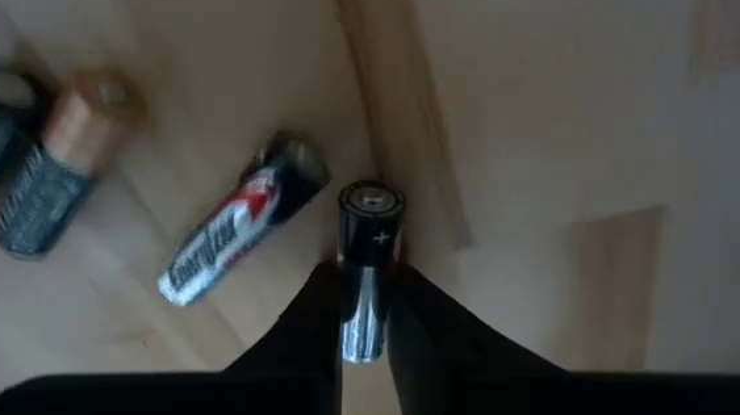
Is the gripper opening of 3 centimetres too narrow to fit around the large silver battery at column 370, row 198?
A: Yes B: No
B
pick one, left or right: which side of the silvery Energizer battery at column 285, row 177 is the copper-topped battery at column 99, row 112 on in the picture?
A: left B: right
A
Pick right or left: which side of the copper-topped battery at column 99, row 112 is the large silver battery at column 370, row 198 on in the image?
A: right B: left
A
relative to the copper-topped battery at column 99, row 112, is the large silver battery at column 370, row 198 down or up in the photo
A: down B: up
A
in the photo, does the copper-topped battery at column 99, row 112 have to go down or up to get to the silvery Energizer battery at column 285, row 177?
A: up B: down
B
